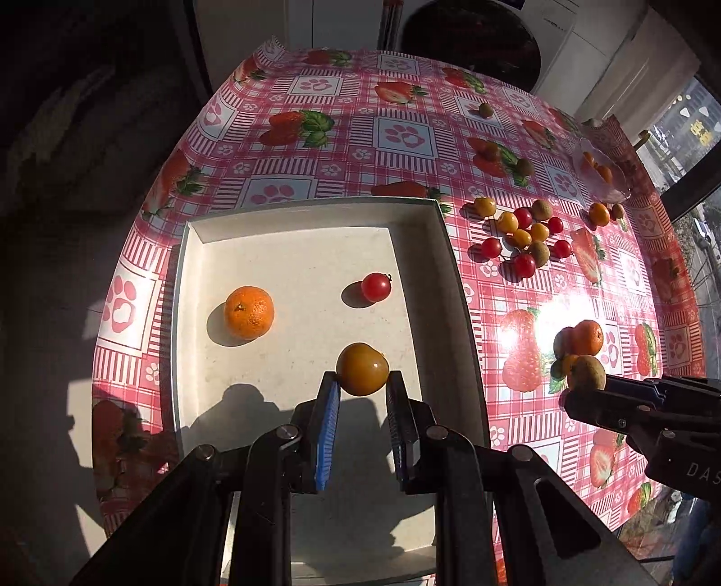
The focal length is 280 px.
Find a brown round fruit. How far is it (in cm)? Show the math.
Position in the image: (361, 367)
Edge pixels: (342, 351), (379, 388)
Size in the image = √((379 − 342)² + (388 − 351)²) = 52 px
Actual size ≈ 2.2 cm
Distance = focal length × actual size / size in the image = 280 × 2.2 / 52 = 11.8 cm
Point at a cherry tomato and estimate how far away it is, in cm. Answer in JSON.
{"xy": [524, 216], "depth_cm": 24.6}
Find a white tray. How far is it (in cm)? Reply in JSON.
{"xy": [304, 251], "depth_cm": 22.5}
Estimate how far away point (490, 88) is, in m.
0.375
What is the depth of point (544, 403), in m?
0.207
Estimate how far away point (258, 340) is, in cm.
19.8
